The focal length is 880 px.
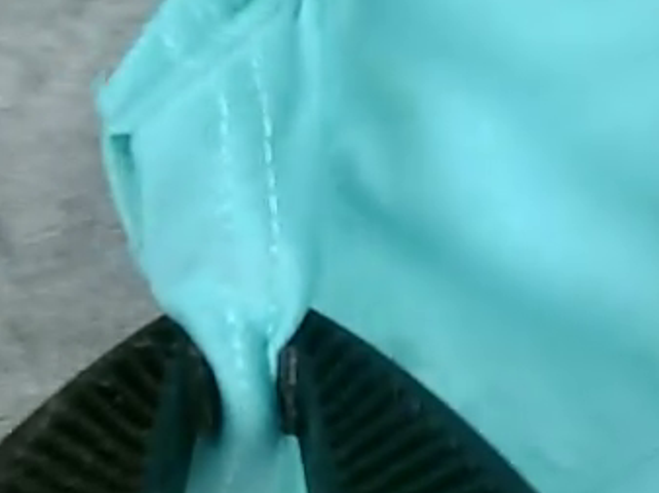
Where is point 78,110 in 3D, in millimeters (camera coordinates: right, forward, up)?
(-46, 159, 25)

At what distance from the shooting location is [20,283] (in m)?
0.179

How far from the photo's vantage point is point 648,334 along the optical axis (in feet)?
0.543

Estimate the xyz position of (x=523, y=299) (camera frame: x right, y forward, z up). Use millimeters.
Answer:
(35, 162, -10)

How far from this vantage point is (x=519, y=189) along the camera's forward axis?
153 millimetres

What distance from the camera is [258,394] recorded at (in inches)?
4.92

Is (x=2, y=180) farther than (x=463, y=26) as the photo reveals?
Yes

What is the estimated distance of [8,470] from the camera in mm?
95

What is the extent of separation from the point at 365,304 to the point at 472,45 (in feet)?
0.164

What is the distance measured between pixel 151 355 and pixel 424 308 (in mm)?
62

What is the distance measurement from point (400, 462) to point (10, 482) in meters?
0.042

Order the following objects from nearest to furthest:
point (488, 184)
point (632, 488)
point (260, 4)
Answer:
point (260, 4) → point (488, 184) → point (632, 488)

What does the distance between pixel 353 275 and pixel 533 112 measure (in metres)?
0.042

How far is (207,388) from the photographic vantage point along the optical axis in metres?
0.119

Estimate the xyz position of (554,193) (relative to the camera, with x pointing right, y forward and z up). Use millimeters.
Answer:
(39, 153, 9)

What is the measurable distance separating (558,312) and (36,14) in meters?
0.107

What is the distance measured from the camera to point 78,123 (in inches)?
6.33

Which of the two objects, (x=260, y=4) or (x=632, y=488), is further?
(x=632, y=488)

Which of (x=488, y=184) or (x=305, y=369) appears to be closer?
(x=305, y=369)

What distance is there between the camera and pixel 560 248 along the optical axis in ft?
0.517

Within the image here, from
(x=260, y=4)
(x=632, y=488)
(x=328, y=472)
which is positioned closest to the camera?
(x=328, y=472)

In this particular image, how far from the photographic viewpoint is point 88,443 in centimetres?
10.0

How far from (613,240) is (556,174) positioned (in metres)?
0.017
